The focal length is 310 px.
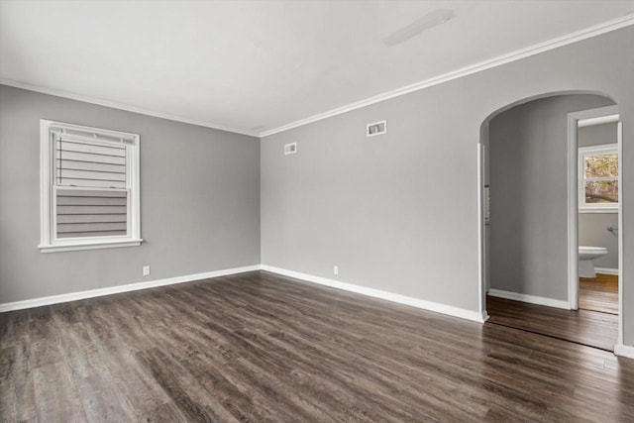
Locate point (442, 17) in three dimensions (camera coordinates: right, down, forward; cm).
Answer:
(101, -157, 247)

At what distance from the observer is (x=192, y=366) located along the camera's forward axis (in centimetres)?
240

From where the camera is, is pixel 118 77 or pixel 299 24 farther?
pixel 118 77

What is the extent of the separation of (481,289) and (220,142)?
4.79 meters

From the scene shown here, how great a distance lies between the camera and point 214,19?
2.48 meters

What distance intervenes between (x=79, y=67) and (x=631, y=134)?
528 centimetres

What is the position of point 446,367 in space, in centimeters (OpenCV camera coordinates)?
(99, 119, 235)

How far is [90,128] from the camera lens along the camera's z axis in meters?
4.27

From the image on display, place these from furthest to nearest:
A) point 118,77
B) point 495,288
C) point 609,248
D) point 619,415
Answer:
1. point 609,248
2. point 495,288
3. point 118,77
4. point 619,415

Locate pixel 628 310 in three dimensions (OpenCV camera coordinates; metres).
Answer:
(2.51, 0.80, 2.46)

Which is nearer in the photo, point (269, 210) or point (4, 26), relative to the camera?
point (4, 26)

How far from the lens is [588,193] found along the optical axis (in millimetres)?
6141

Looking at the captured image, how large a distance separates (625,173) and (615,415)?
5.97 feet

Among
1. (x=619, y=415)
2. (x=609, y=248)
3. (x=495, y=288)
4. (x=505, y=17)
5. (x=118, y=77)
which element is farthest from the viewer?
(x=609, y=248)

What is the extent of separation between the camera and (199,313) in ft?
11.9

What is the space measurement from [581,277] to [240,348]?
5.83 m

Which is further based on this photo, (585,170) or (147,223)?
(585,170)

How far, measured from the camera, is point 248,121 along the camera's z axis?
213 inches

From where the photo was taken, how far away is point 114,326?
3230 millimetres

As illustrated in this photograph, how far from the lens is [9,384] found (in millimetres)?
2143

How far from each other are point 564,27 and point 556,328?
2.80m

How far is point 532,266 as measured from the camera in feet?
13.0

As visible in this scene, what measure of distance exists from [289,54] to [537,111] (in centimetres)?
320
